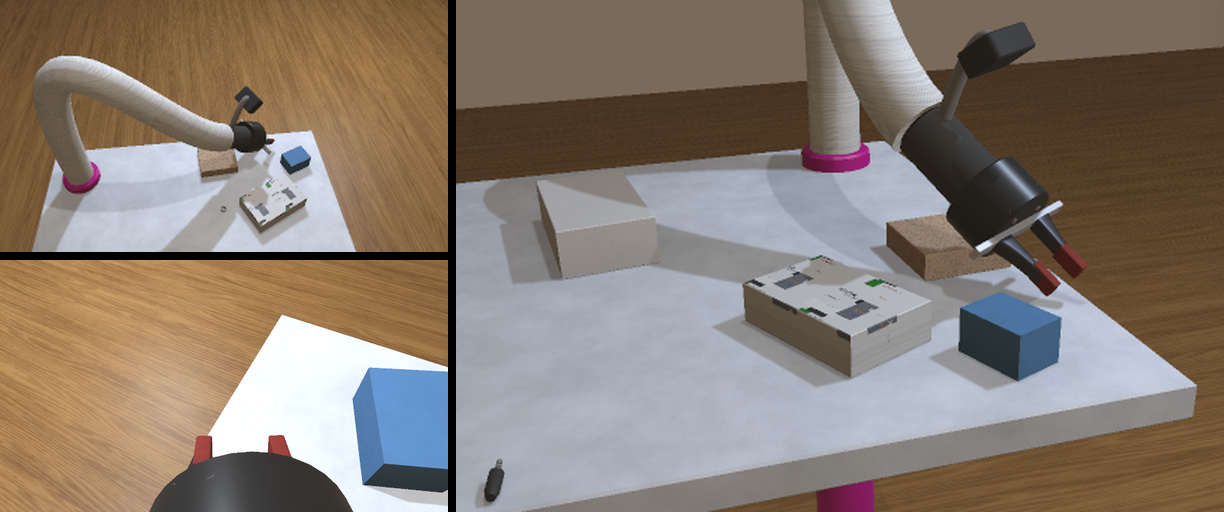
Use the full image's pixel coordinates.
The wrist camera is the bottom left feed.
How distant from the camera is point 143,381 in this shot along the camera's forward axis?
1.132 m

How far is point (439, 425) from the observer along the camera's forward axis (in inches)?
6.68

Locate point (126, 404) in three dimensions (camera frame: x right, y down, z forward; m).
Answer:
(-0.335, 0.064, 1.082)

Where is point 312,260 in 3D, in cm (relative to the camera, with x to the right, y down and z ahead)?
(40.8, -57.2, 144.3)

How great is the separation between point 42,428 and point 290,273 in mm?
1163

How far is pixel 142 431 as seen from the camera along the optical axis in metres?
1.021

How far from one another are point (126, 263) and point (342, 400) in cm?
154.6

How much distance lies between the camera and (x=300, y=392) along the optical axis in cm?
23.1

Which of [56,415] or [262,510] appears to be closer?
[262,510]

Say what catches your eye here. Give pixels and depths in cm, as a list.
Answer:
- block [403, 428]: 17.0 cm

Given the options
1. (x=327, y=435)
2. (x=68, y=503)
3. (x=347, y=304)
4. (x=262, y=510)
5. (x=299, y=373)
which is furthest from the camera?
(x=347, y=304)

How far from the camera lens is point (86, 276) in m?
1.494

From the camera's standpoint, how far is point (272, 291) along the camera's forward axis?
1.350 metres

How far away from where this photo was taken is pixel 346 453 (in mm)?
203

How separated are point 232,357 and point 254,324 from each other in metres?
0.184

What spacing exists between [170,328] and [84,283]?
1.764 feet

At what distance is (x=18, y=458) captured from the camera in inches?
39.31

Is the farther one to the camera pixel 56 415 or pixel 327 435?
pixel 56 415
